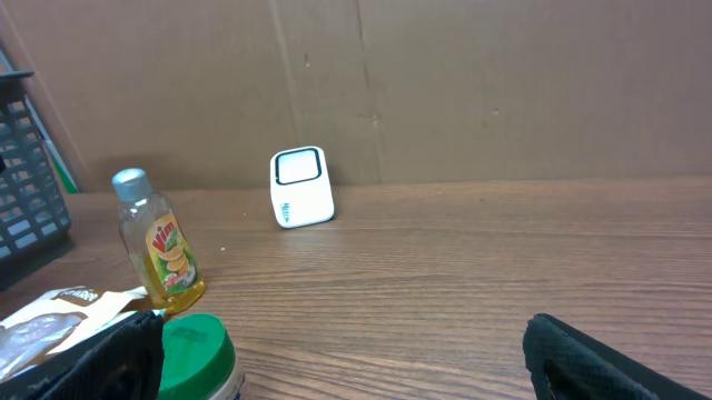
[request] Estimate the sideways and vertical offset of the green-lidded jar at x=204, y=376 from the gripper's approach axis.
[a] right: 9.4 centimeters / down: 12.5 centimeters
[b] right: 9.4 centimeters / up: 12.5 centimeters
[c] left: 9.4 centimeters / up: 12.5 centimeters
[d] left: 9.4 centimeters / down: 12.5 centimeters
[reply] d
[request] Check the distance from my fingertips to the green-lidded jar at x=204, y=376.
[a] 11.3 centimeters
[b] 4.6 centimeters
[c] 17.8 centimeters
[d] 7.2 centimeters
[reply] c
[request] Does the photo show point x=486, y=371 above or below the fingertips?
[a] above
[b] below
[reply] b
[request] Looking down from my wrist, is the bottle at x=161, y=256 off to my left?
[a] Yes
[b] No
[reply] a
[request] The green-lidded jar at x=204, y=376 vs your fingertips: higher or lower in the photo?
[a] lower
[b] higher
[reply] a
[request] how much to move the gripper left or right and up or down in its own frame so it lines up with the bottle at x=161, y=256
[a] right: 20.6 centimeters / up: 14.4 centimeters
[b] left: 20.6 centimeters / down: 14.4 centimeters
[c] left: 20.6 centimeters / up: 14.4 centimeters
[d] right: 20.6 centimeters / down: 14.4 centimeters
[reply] b
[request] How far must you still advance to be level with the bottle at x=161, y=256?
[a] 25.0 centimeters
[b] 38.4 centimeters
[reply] a
